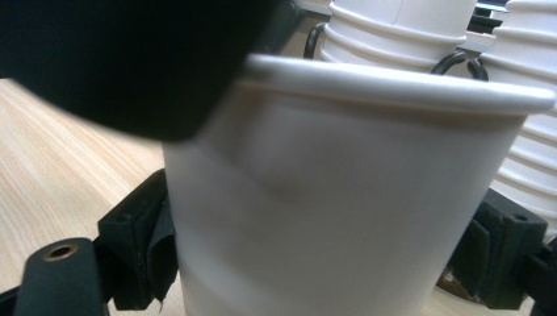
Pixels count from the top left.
Can you tell how far point 449,62 is from the camera?
a: 315 millimetres
b: 159 millimetres
c: 40 millimetres
d: 80 millimetres
b
Give me the range from the camera to point 530,171.
a: 203 millimetres
b: 142 millimetres
c: 292 millimetres
b
Which is nearer to the camera, would you say: point 95,216 or point 30,250?
a: point 30,250
b: point 95,216
a
Could you estimate how far point 482,57 is from the camera?
a: 51 millimetres
b: 158 millimetres
c: 108 millimetres
d: 74 millimetres
b
Please estimate how far point 449,62 lies from point 95,216.
a: 120 millimetres
b: 61 millimetres
c: 235 millimetres
c
Checking: how far is point 507,249 from my camera right now?
a: 65 millimetres
b: 35 millimetres
a
